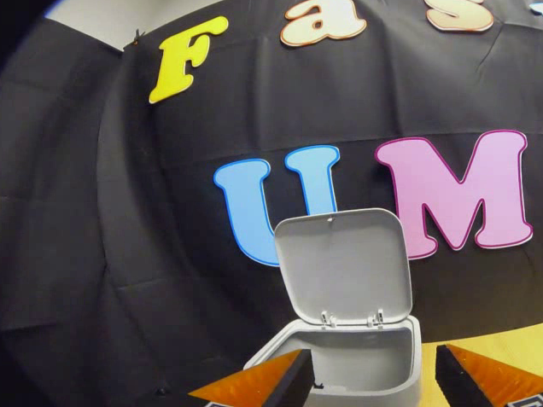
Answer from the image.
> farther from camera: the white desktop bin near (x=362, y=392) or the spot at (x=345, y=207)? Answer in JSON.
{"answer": "spot at (x=345, y=207)"}
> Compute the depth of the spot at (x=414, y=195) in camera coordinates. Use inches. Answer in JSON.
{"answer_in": 21.3}
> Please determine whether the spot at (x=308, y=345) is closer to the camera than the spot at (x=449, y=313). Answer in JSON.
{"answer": true}
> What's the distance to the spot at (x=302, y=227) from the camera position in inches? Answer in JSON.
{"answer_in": 15.5}
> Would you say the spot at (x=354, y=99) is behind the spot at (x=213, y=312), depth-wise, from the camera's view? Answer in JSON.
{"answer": false}
